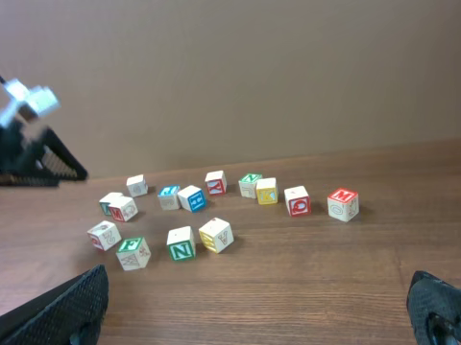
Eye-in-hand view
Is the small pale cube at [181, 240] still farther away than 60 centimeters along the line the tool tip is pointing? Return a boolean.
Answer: False
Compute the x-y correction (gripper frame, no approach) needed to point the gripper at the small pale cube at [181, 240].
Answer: Left: 0.098 meters and down: 0.167 meters
